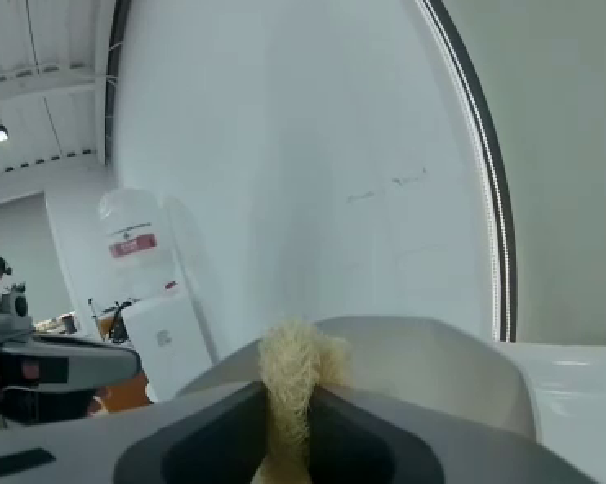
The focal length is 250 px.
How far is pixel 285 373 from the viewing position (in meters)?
0.096

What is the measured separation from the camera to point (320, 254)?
396 mm

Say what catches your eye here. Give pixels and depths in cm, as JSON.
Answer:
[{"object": "pan", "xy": [422, 345], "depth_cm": 24.9}]

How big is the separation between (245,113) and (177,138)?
1.476 ft

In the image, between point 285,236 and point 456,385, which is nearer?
point 456,385

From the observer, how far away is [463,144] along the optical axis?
216 mm

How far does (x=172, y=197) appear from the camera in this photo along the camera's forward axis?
36.92 inches

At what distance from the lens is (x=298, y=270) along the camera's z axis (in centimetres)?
44.8

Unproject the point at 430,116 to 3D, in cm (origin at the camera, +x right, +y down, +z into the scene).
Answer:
(13.2, -13.0, 23.0)

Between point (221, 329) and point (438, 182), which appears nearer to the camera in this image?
point (438, 182)

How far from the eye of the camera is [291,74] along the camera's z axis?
348mm

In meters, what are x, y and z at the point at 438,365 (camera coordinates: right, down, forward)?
(0.142, 0.125, 0.222)

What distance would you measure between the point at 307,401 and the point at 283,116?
0.401m

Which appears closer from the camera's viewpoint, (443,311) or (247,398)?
(247,398)

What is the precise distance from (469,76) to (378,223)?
0.630 feet

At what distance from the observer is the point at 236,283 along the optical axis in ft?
2.170

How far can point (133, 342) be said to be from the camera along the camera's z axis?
0.761 metres

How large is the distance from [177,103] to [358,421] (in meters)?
0.923
